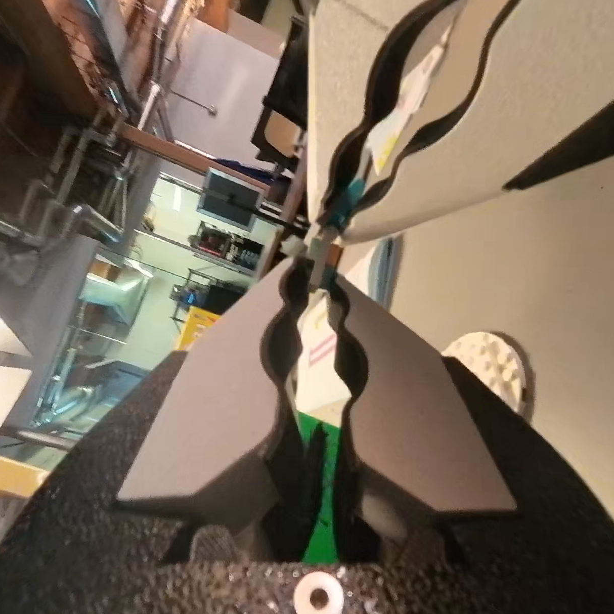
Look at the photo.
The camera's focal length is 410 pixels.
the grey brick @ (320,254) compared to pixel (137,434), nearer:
pixel (137,434)
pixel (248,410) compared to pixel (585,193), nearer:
pixel (248,410)
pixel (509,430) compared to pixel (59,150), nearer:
pixel (509,430)
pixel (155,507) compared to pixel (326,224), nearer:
pixel (155,507)
